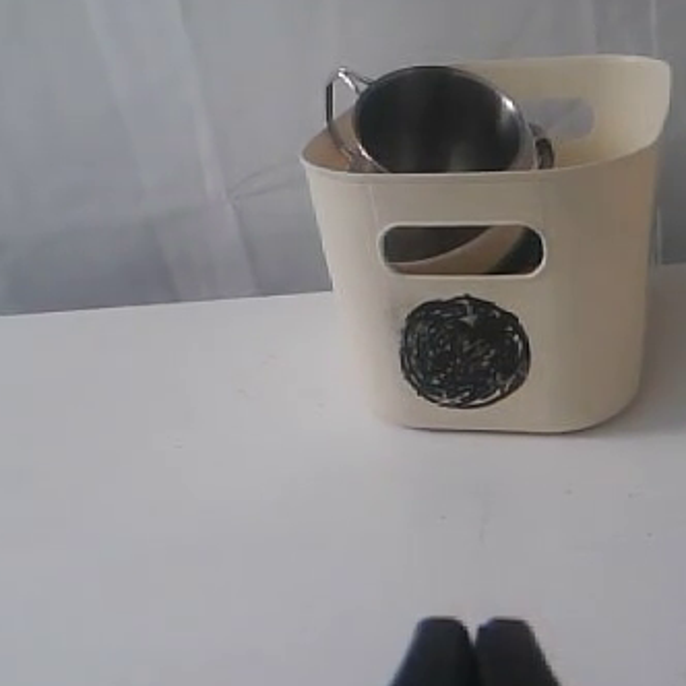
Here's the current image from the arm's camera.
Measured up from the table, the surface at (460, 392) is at 1.2 inches.
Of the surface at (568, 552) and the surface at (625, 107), the surface at (568, 552) is lower.
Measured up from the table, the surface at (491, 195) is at 5.3 inches.
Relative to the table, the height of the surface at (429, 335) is 2.5 inches.
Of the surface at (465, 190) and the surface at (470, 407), the surface at (470, 407) is lower.
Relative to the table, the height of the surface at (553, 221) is 4.8 inches.
